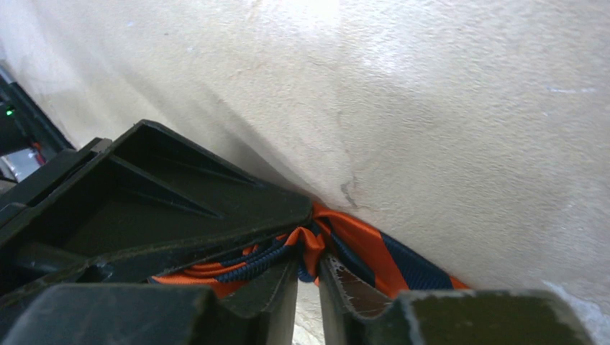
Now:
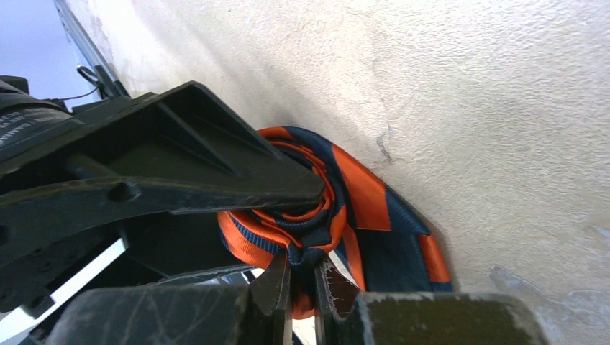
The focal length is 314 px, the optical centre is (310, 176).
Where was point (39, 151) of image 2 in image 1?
moved
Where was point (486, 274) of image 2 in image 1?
hidden
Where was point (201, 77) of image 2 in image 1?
[133, 98]
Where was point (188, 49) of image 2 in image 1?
[114, 66]
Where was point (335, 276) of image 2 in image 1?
on the gripper
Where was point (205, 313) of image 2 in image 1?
on the gripper
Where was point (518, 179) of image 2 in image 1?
[481, 236]
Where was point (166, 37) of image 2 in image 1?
[83, 47]
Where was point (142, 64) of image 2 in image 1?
[50, 70]
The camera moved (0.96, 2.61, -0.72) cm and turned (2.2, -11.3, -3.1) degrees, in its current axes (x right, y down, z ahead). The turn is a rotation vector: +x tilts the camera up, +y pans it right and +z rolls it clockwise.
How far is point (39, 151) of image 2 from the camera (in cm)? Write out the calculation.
In image 1: it moved, so can't triangulate
Depth ≈ 9.8 cm
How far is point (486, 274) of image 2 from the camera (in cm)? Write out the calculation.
In image 1: hidden, so can't triangulate
Depth ≈ 11.7 cm
